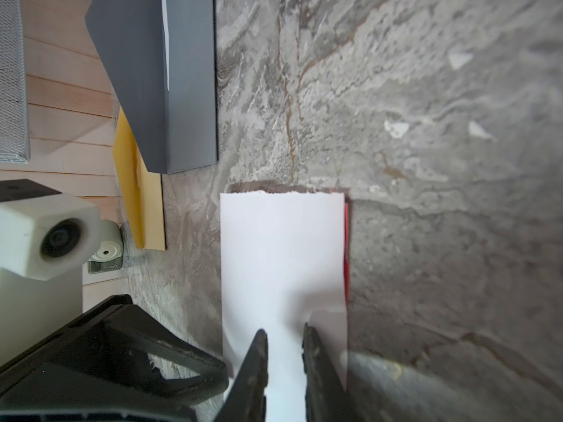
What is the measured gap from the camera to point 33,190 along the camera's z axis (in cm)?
11.6

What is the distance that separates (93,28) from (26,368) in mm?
222

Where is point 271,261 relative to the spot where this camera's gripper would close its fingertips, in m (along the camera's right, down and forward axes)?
(-0.008, -0.027, 0.019)

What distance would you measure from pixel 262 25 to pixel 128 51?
0.16m

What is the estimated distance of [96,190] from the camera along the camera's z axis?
0.58 m

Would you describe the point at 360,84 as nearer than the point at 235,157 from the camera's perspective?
Yes

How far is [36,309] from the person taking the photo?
0.12m

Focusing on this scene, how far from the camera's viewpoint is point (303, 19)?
0.307 ft

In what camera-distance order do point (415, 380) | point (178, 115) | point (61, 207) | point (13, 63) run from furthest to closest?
point (13, 63) → point (178, 115) → point (61, 207) → point (415, 380)

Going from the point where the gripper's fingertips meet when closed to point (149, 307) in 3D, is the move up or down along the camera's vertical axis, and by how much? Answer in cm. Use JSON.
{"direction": "down", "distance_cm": 7.1}

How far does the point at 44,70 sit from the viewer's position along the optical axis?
1.661ft

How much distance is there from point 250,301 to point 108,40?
0.23 metres

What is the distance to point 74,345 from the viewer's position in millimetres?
121

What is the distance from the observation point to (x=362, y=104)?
0.251ft

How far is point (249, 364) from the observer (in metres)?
0.07

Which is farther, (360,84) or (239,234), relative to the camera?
(239,234)

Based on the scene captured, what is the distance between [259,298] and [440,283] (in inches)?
3.37

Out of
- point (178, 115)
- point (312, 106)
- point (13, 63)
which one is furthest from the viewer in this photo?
point (13, 63)

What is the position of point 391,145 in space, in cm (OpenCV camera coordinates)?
(3.3, -1.8, 7.0)

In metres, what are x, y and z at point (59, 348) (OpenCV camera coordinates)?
(-0.104, 0.061, 0.115)

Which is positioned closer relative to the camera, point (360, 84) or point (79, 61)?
point (360, 84)

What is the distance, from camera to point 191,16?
0.17 m

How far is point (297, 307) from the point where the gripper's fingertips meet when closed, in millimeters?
13

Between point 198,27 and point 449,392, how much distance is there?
21.7 centimetres

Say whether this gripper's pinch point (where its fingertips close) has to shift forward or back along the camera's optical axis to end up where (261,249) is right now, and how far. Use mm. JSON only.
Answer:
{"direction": "forward", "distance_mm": 24}

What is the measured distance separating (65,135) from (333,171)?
2.257 ft

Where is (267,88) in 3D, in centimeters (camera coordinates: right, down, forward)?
(-0.7, -5.5, 11.3)
